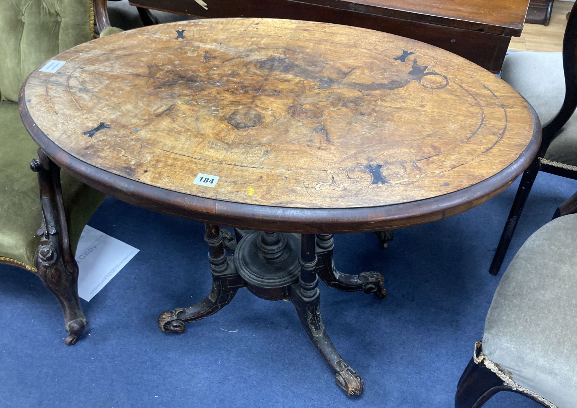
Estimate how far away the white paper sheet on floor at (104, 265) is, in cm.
182.8
